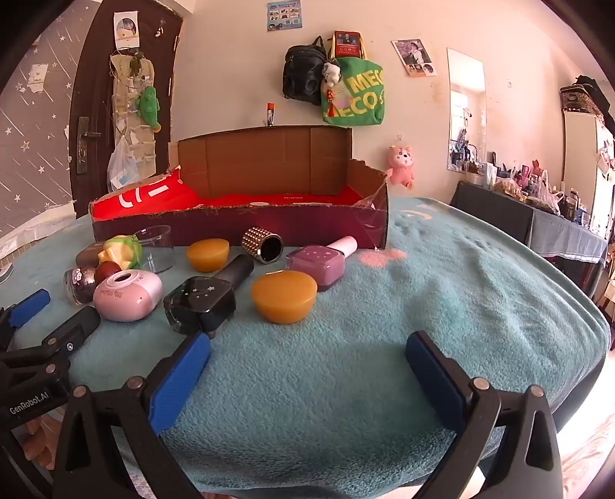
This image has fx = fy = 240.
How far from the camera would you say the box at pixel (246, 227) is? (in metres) I'd estimate 0.207m.
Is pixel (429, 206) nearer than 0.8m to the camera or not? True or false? true
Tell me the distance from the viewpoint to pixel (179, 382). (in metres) Its depth is about 0.072m.
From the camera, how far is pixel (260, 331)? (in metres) Pixel (260, 331) sits about 0.119m away.
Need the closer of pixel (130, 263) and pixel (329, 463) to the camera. It's pixel (329, 463).
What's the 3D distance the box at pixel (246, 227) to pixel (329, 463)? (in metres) Looks like 0.191m.
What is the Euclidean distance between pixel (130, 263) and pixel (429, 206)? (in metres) Around 0.528m.
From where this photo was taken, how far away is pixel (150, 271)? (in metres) It's roughly 0.174m from the lens.
